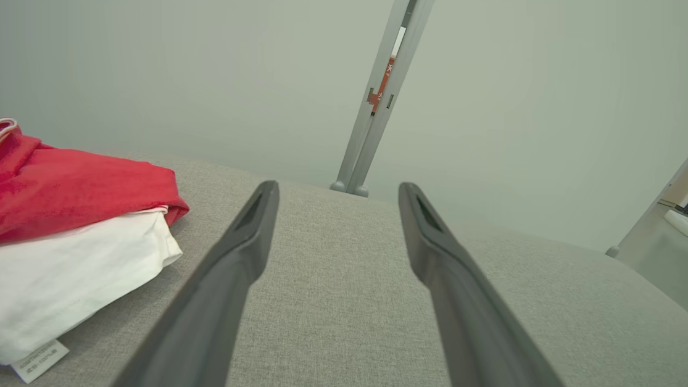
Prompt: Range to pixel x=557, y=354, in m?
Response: 0.328 m

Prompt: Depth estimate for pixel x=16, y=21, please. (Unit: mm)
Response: 553 mm

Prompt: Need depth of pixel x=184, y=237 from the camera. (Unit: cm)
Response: 30.5 cm

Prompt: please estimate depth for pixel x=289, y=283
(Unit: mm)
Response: 297 mm

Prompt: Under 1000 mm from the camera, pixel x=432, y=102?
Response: Yes

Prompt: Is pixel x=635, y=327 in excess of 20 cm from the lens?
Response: Yes

